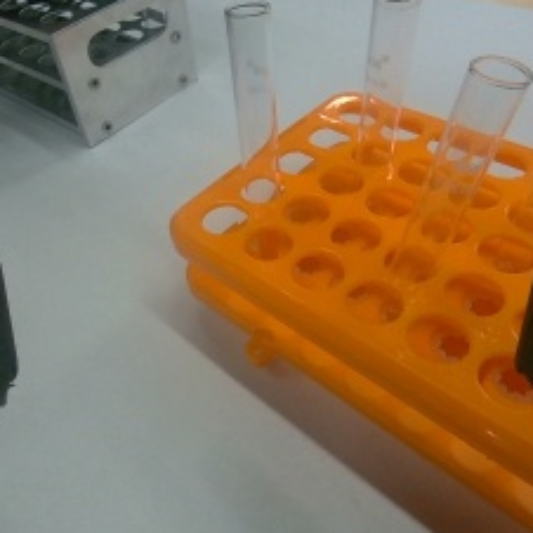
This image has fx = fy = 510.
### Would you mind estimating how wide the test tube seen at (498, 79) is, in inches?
0.5 in.

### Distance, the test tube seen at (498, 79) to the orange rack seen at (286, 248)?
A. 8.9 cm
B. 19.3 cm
A

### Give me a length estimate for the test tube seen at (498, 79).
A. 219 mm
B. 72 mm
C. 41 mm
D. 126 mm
B

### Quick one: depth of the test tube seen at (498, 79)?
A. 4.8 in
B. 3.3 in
A

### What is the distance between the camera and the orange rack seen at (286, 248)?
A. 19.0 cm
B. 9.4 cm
A

